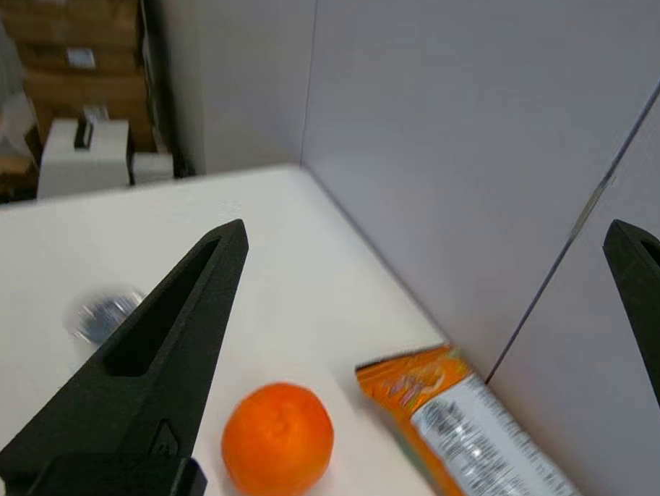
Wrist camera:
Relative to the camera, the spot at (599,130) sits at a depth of 330 mm.
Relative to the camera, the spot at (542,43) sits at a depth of 356 mm.
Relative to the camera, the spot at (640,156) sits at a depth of 305 mm.
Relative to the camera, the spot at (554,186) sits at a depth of 366 mm.
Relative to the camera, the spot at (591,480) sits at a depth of 363 mm.
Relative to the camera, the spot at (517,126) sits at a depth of 390 mm.
